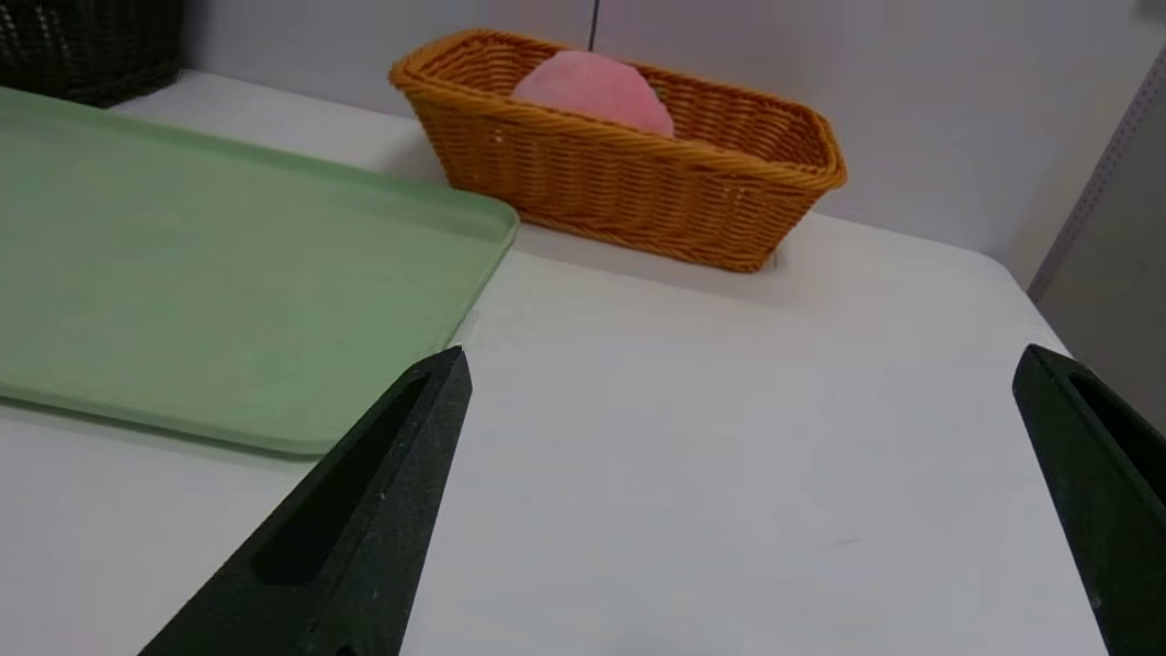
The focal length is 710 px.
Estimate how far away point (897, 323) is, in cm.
49.9
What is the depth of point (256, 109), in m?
0.572
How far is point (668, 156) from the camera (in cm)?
42.9
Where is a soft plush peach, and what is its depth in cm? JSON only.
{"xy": [587, 83], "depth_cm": 47.2}
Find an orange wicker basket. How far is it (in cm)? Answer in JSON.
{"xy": [699, 199], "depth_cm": 45.9}
